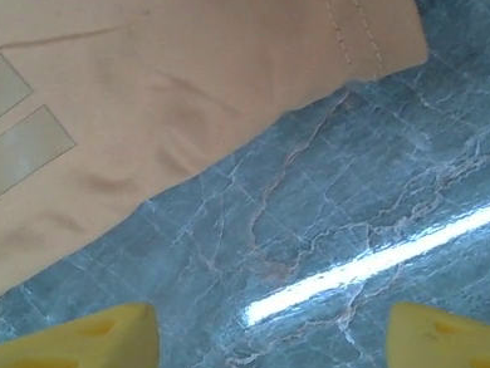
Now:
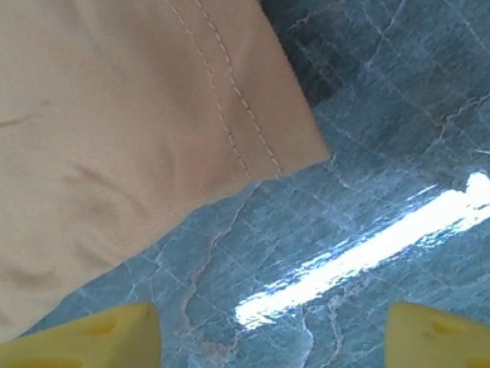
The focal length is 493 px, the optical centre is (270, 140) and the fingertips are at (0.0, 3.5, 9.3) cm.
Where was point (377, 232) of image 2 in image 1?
[451, 153]
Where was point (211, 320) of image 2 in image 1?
[276, 239]
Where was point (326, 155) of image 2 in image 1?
[424, 56]
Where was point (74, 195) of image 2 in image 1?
[163, 103]
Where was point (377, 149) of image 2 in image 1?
[461, 69]
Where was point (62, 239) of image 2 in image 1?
[145, 146]
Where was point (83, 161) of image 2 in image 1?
[176, 70]
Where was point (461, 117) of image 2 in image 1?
out of view
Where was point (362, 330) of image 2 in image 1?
[425, 254]
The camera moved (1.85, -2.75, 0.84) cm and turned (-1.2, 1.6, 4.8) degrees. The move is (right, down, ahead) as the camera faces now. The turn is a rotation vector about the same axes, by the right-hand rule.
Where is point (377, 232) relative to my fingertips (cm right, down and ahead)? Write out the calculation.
Match in image 1: (451, 153)
Lens distortion: small
With the camera's turn undone = (451, 153) rotated by (1.2, -1.6, -4.8) degrees = (436, 128)
Disparity in y = 128 - 232 = -104 px
Pixels from centre = 128 - 140 = -12 px
Depth = (focal length · move down - pixels from centre · move ahead) / disparity = (493 · (-2.75) - (-12) · 0.84) / (-104) = (-1355.75 - (-10.08)) / (-104) = -1345.67 / (-104) = 12.9 cm
Right of the camera = (x - centre x) · depth / focal length = (377 - 270) · 12.9 / 493 = 2.8 cm
Down from the camera = (y - centre y) · depth / focal length = (232 - 140) · 12.9 / 493 = 2.4 cm
Offset = (right, down, depth) - fingertips = (2.8, 2.4, 12.9) - (0.0, 3.5, 9.3) = (2.8, -1.1, 3.6) cm
Between the fingers? no
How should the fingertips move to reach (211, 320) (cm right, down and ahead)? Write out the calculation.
Match in image 1: (276, 239)
Lens distortion: small
With the camera's turn undone = (276, 239) rotated by (1.2, -1.6, -4.8) degrees = (270, 228)
Disparity in y = 228 - 320 = -92 px
Pixels from centre = 228 - 140 = 88 px
Depth = (focal length · move down - pixels from centre · move ahead) / disparity = (493 · (-2.75) - 88 · 0.84) / (-92) = (-1355.75 - 73.92) / (-92) = -1429.67 / (-92) = 15.5 cm
Right of the camera = (x - centre x) · depth / focal length = (211 - 270) · 15.5 / 493 = -1.9 cm
Down from the camera = (y - centre y) · depth / focal length = (320 - 140) · 15.5 / 493 = 5.7 cm
Offset = (right, down, depth) - fingertips = (-1.9, 5.7, 15.5) - (0.0, 3.5, 9.3) = (-1.9, 2.2, 6.2) cm
Between the fingers? no
